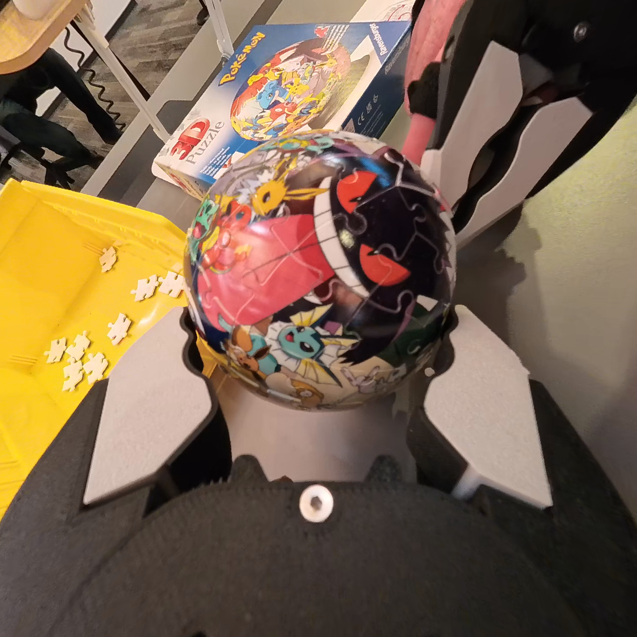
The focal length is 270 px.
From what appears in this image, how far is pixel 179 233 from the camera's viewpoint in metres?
0.162

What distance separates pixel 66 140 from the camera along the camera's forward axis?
1605 mm

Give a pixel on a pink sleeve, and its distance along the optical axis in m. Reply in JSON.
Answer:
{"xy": [424, 51], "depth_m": 0.144}

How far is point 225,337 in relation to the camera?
0.299 ft

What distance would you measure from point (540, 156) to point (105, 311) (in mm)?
406

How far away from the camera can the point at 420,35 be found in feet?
0.492

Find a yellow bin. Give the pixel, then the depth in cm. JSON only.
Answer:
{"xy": [51, 241], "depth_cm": 30.9}

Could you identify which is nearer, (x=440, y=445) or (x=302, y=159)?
(x=440, y=445)

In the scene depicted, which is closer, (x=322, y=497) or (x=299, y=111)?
(x=322, y=497)

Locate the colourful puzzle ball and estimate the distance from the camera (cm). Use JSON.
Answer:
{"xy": [320, 268], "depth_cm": 7.7}

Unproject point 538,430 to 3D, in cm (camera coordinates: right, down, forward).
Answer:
(5.4, 2.7, 6.5)

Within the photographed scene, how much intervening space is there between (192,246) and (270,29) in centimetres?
33.8

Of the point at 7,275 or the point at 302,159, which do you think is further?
the point at 7,275

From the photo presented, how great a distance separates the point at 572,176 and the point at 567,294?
8.6 cm

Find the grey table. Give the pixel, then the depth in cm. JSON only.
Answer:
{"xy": [568, 275], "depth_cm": 16.1}

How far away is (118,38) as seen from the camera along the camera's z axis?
3.091 meters

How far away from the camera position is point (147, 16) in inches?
117.53

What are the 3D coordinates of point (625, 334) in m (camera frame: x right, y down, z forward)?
(0.165, 0.008, 0.143)

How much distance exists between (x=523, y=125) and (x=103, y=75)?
4382 mm

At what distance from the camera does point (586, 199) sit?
0.562 feet

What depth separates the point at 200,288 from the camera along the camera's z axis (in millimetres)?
91
